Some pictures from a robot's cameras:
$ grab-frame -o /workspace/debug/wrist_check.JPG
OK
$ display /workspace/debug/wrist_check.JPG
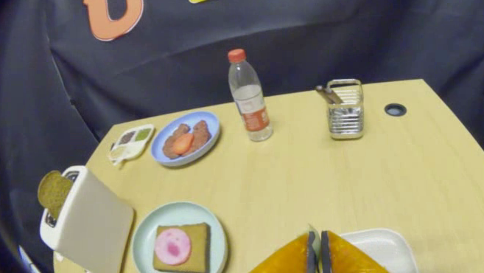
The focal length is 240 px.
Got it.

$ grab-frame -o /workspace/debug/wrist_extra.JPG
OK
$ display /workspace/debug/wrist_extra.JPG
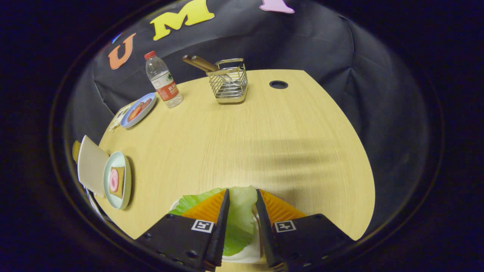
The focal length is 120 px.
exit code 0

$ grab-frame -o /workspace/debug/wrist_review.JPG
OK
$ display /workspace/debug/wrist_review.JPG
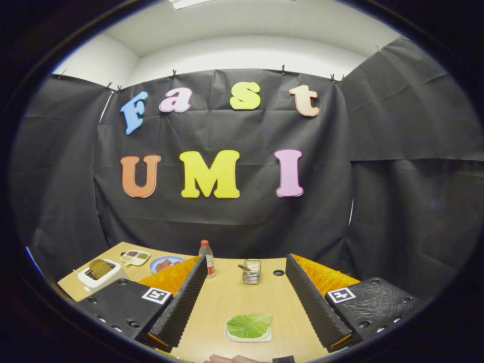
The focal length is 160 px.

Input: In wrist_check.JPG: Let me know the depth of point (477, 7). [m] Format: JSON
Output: {"result_m": 0.36}
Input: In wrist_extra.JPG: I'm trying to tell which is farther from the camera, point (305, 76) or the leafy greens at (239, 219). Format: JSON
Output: {"result": "point (305, 76)"}
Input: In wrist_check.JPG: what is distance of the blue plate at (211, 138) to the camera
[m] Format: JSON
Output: {"result_m": 0.57}
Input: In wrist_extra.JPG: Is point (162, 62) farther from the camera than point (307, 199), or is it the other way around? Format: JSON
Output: {"result": "point (162, 62)"}
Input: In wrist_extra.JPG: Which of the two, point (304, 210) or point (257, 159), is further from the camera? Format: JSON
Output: {"result": "point (257, 159)"}
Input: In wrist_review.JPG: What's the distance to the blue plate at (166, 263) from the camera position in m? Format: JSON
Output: {"result_m": 0.66}
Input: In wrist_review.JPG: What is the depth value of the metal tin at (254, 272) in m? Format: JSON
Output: {"result_m": 0.57}
